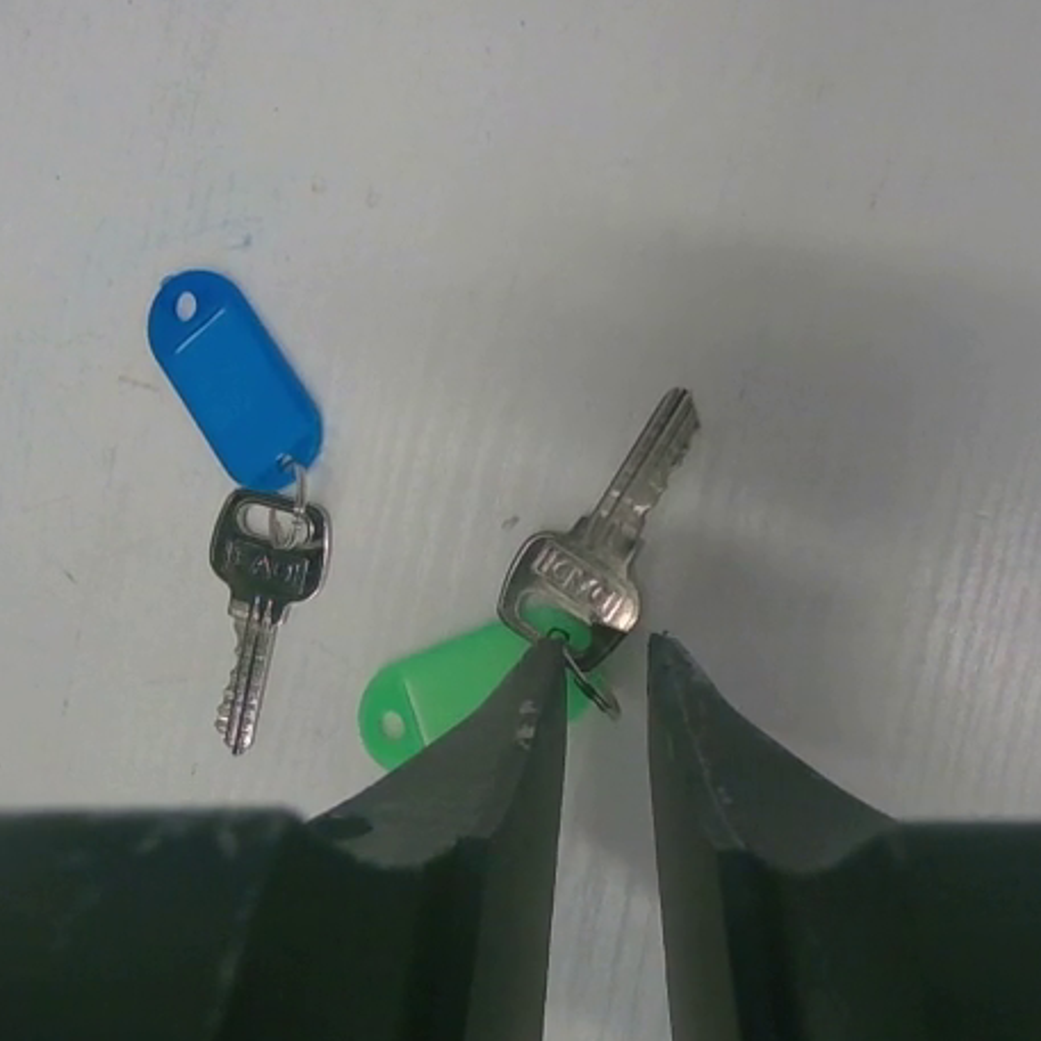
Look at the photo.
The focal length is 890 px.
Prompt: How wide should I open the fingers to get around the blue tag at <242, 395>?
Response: 2 cm

